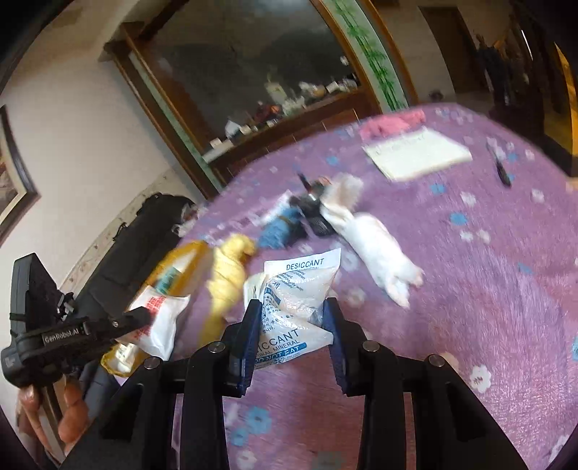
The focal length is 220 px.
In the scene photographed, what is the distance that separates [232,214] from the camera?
20.35 inches

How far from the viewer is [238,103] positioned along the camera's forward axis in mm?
1290

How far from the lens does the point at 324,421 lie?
11.6 centimetres

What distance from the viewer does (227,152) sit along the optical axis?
1.385 meters

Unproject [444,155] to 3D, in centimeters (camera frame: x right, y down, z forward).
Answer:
(24.7, -14.9, 27.6)

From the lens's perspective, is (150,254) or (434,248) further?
(150,254)

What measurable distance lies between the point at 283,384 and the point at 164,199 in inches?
62.78

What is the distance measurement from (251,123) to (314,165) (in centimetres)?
107.6

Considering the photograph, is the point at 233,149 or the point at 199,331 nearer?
the point at 199,331

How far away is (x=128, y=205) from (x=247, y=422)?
1714 mm

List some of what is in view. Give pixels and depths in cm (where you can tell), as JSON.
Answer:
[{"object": "pink cloth", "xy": [394, 123], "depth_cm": 46.1}, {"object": "desiccant sachet", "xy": [300, 289], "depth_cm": 11.6}, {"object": "white plush", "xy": [372, 242], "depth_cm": 19.4}, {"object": "yellow-rimmed box", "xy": [181, 260]}, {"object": "packet", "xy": [159, 322]}, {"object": "yellow plush", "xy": [228, 275], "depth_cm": 26.7}]

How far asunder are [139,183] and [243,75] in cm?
112.6

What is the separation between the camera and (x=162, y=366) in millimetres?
63

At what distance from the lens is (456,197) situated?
0.210m

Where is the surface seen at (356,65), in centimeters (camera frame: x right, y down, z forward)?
(34.0, -97.5, 86.1)

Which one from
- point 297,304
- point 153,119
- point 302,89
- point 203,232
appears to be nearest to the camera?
point 297,304

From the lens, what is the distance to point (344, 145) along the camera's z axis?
0.512m

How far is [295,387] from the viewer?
14.9cm
